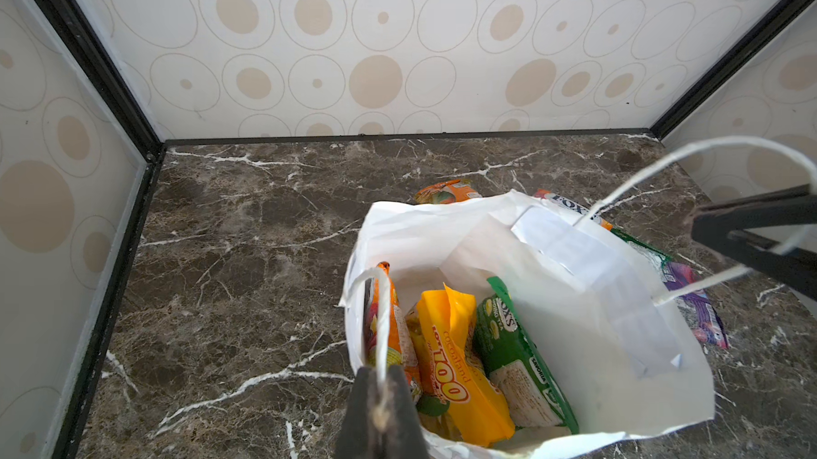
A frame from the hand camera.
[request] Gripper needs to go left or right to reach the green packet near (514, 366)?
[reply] Right for the green packet near (514, 366).
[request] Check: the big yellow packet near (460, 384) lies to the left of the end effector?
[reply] No.
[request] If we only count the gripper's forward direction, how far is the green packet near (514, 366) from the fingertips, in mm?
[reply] The green packet near (514, 366): 128 mm.
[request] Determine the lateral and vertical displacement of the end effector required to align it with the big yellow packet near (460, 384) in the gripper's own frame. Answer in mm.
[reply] It's 74 mm right and 166 mm down.
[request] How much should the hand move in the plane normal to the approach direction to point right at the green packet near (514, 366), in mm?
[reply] The gripper should go 127 mm right and 162 mm down.
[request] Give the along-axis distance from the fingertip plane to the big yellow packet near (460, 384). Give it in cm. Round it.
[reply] 12 cm forward.
